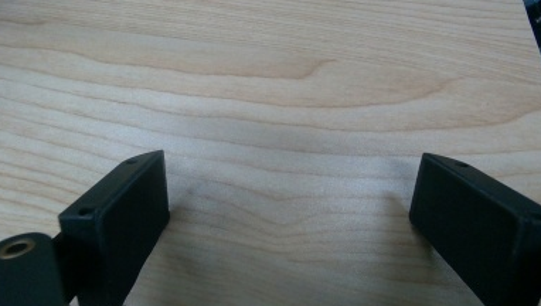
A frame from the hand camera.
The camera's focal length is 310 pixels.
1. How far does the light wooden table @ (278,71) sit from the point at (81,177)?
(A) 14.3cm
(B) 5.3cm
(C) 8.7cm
C
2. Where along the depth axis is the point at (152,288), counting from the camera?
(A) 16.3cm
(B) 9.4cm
B
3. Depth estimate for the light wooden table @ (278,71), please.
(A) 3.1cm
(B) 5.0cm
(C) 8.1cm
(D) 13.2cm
D
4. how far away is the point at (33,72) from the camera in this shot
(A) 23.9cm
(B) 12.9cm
B
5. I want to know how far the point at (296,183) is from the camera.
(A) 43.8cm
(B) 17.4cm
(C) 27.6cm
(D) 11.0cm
D
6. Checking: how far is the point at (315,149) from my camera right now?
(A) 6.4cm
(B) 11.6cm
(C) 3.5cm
B
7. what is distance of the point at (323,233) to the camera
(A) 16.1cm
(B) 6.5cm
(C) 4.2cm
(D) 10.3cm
D
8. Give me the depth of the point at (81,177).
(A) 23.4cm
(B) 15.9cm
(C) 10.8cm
C
